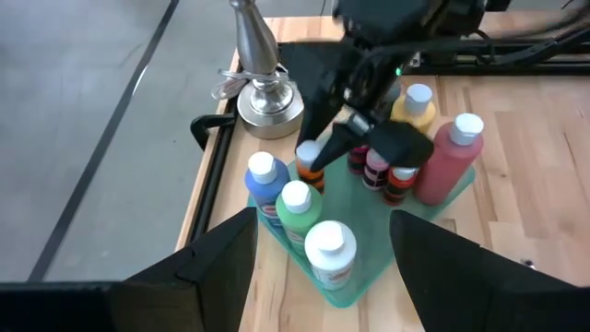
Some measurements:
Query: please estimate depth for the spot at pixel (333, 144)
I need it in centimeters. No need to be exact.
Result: About 31cm.
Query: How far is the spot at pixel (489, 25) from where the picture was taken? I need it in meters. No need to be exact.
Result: About 0.60m.
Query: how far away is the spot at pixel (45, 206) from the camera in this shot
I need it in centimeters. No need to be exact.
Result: About 152cm.
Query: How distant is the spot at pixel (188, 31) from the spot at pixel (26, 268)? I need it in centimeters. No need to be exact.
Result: About 163cm.
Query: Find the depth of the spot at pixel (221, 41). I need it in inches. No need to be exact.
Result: About 77in.
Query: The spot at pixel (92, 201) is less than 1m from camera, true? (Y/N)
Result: N.
